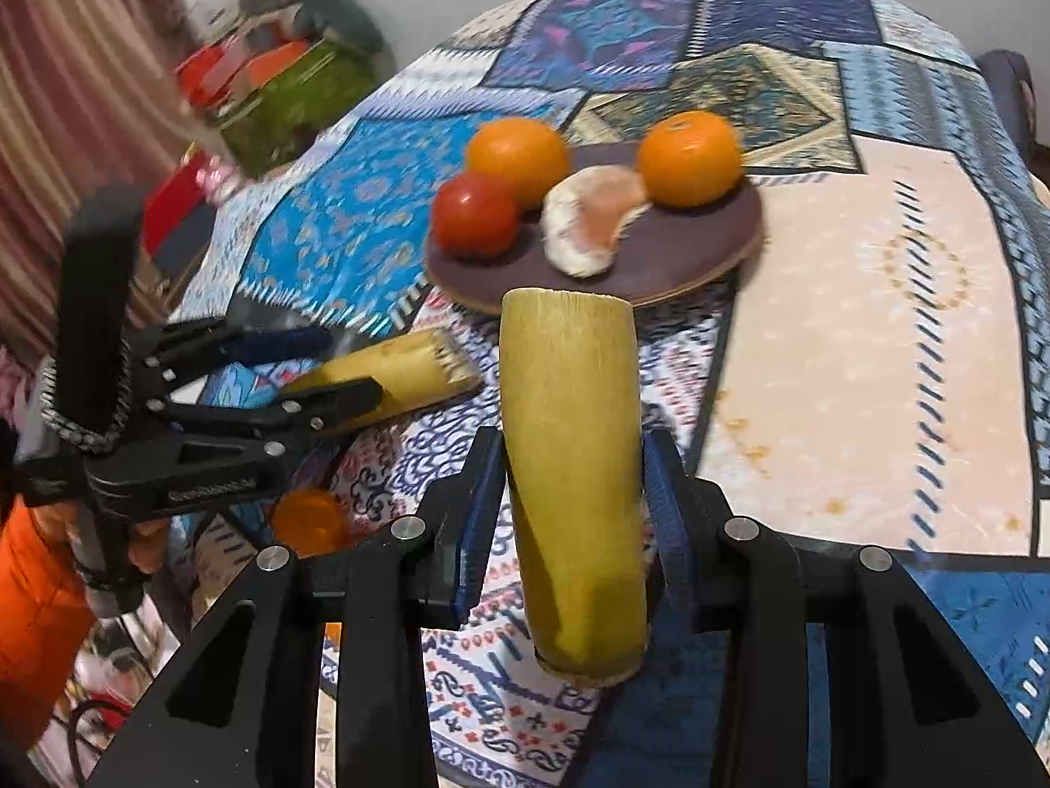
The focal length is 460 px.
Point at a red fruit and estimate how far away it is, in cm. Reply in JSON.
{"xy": [473, 210], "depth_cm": 22.9}
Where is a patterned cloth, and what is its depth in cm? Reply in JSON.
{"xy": [860, 388], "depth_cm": 16.7}
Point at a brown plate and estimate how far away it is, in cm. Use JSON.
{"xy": [671, 250], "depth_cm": 23.2}
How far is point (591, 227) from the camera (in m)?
0.23
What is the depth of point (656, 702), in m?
0.12
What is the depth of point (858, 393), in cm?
16.6
